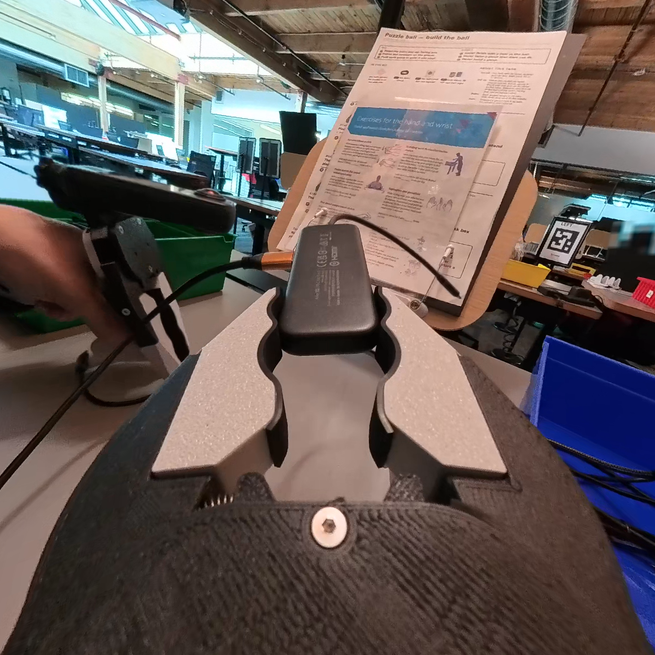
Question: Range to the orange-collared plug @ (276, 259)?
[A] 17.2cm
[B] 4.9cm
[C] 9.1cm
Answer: A

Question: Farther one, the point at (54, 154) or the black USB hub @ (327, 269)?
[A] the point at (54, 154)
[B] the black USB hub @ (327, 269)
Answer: A

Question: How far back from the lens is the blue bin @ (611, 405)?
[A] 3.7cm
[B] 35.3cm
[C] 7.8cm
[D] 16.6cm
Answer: B

